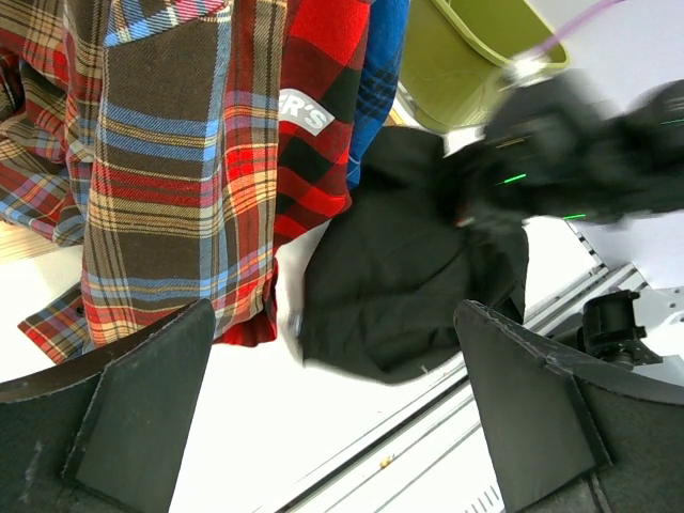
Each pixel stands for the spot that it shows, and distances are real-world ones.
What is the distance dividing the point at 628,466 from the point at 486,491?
18.82 inches

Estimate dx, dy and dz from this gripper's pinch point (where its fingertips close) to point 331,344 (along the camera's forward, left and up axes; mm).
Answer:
(293, 11, -70)

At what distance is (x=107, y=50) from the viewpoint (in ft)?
0.510

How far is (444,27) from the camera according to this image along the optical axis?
0.608m

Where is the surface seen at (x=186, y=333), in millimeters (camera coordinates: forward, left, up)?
(122, 46, -22)

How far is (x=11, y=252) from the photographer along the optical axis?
39.2 cm

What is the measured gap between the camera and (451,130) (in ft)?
2.419

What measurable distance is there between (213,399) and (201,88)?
0.327m

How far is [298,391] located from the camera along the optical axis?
44.3cm

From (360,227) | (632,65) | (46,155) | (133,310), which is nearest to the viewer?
(133,310)

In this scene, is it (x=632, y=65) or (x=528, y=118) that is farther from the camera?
(x=632, y=65)

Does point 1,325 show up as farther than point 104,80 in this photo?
Yes

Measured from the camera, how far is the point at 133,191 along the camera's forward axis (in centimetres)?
19.9

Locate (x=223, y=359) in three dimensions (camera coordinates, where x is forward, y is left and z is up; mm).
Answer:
(431, 124, -103)

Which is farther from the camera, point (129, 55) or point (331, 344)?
point (331, 344)

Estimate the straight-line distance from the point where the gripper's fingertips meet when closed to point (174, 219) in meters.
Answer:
0.115

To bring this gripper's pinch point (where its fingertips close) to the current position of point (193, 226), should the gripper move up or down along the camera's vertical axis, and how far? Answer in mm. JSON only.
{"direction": "up", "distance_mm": 37}

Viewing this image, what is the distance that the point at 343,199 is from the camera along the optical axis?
36.2 centimetres

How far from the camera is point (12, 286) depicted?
389 millimetres

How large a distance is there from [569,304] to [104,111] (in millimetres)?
682

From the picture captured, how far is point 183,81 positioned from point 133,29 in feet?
0.077

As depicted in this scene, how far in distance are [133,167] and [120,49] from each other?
0.052 meters

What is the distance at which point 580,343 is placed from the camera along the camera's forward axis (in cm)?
51.1

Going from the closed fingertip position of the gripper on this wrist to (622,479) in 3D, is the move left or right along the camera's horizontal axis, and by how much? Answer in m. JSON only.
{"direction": "right", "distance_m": 0.047}

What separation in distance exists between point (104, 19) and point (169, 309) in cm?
16.9

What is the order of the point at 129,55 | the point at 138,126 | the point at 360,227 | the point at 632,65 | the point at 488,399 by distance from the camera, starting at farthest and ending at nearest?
the point at 632,65
the point at 360,227
the point at 138,126
the point at 129,55
the point at 488,399

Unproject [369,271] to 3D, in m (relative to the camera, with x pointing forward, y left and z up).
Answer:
(0.465, -0.029, -0.013)
